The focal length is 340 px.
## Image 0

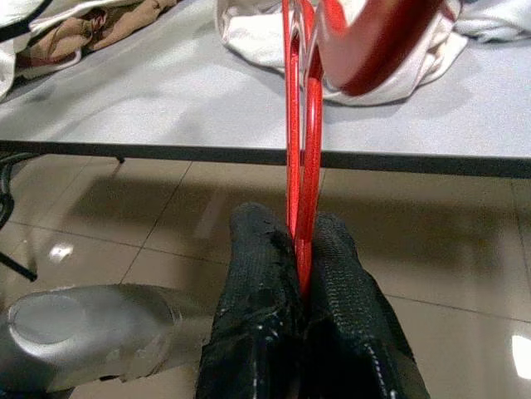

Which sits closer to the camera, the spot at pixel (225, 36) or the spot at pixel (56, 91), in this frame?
the spot at pixel (225, 36)
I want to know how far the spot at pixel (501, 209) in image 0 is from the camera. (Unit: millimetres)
907 mm
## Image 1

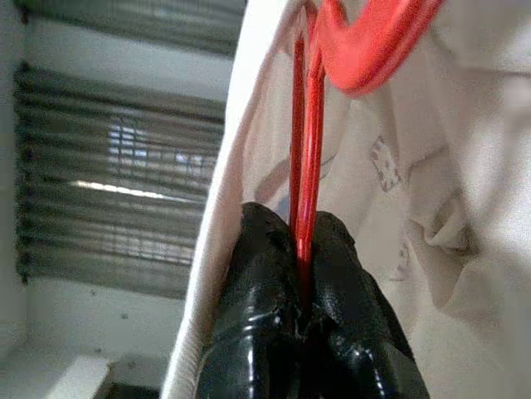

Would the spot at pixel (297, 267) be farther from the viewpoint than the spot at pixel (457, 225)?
nope
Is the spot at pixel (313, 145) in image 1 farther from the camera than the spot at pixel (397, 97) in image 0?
nope
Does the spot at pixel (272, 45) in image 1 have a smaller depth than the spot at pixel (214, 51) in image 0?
yep
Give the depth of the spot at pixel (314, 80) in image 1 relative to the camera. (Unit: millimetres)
70 mm
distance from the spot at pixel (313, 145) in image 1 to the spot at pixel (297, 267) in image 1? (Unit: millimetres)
25 mm
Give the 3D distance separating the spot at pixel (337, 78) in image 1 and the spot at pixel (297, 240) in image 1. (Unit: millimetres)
33 mm
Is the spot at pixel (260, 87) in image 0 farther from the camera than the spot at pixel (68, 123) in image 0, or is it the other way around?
the spot at pixel (68, 123) in image 0
